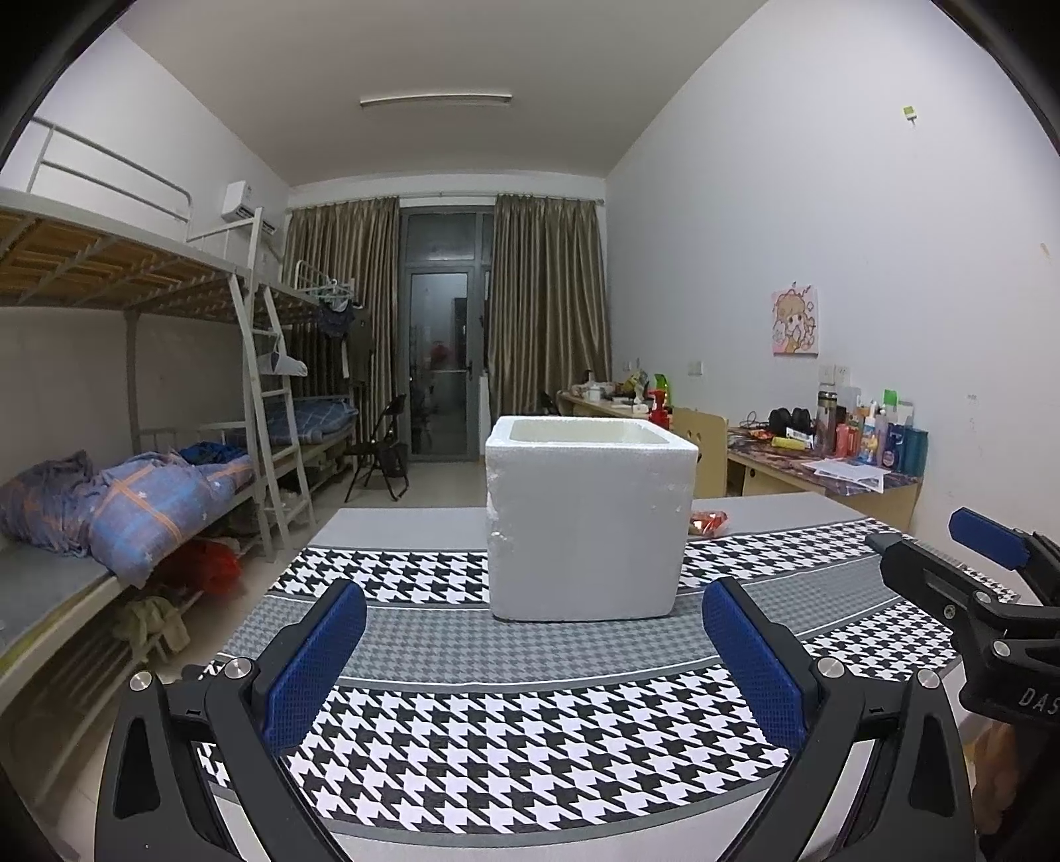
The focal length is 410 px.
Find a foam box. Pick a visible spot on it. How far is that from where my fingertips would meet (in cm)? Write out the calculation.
Where the fingertips would meet: at (532, 568), depth ≈ 13.1 cm
Foam box: at (587, 501), depth ≈ 30.7 cm
Ahead = object depth - fingertip depth = 30.7 - 13.1 = 17.6 cm
Right of the fingertips ≈ 4.1 cm
Down from the fingertips ≈ -0.5 cm
Total distance = √(ahead² + right² + down²) = √(17.6² + 4.1² + (-0.5)²) = 18.1 cm
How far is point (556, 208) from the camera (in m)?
3.476
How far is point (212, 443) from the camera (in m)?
1.453
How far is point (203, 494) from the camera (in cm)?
102.4
